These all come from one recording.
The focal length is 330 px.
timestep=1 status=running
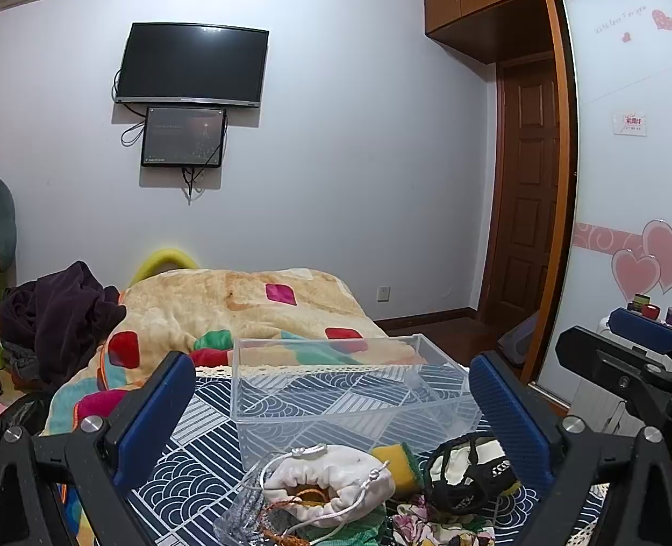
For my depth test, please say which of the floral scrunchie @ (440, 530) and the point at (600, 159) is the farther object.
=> point at (600, 159)
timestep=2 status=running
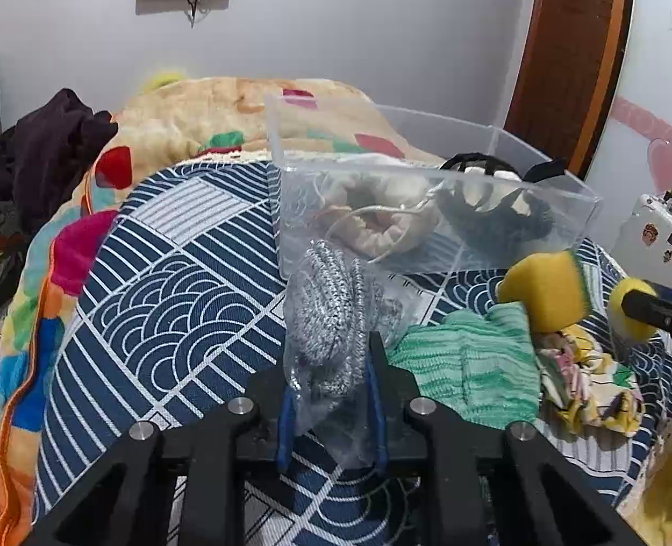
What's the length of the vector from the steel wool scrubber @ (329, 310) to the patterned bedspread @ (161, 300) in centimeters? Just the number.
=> 10.1
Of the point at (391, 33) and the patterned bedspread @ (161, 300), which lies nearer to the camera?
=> patterned bedspread @ (161, 300)
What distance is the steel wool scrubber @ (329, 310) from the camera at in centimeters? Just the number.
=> 11.1
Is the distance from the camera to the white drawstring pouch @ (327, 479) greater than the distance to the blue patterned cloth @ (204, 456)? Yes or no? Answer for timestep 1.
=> no
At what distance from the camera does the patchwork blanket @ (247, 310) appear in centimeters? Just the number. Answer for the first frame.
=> 79.0
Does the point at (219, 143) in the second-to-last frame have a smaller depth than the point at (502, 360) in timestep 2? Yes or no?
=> no
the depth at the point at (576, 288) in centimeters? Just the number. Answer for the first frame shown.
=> 111.1
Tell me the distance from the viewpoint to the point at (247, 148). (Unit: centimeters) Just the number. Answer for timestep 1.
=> 151.2
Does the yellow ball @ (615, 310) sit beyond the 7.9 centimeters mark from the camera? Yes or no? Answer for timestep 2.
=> yes
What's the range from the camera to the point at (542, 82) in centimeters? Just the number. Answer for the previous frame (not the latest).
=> 162.6
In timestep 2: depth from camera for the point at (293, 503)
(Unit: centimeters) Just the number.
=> 9.6
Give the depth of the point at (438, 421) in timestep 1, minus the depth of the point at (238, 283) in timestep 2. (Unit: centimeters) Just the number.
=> 11.8
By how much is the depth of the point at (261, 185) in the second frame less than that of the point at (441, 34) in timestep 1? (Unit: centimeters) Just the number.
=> 142.4
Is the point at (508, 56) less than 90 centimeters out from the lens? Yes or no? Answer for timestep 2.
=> no
